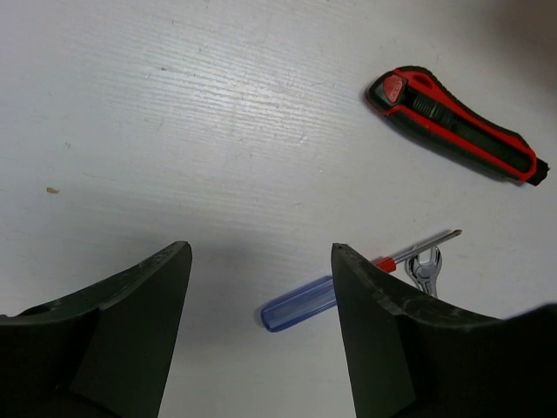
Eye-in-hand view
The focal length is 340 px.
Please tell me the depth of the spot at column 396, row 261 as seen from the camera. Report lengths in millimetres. 258 mm
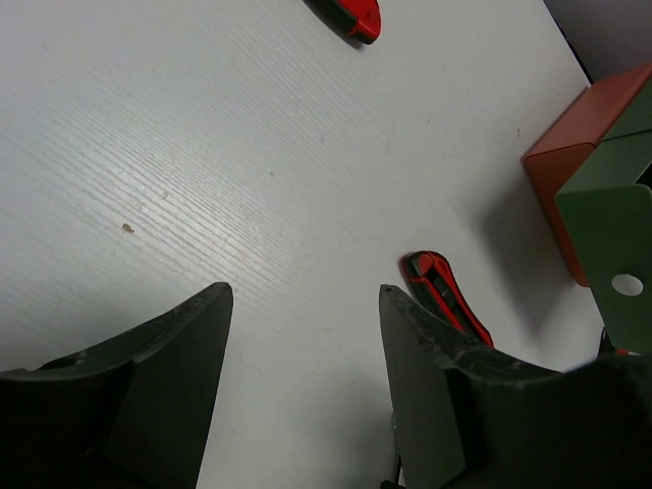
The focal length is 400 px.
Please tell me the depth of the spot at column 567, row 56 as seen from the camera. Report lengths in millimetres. 496 mm
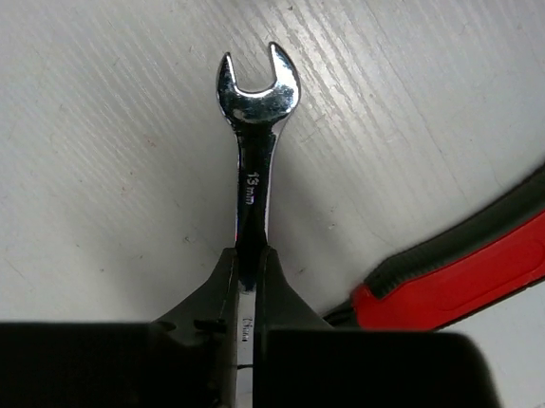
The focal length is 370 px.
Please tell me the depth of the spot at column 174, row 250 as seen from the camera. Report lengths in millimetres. 148 mm
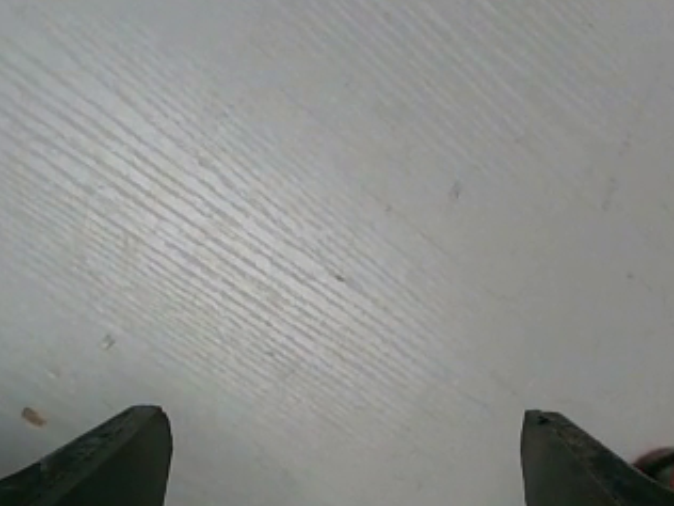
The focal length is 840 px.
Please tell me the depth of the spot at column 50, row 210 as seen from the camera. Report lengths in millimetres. 244 mm
